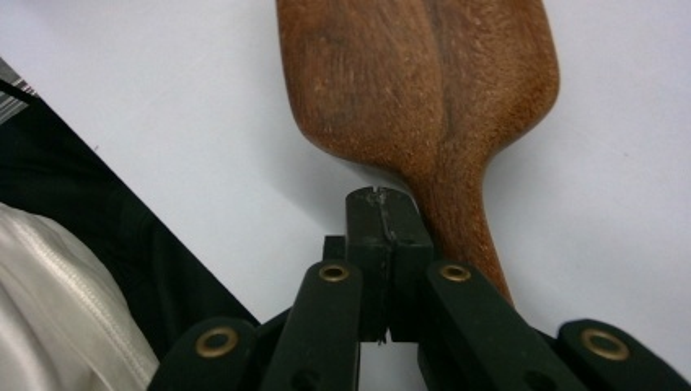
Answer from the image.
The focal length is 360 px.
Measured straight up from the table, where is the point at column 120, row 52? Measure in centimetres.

0.0 centimeters

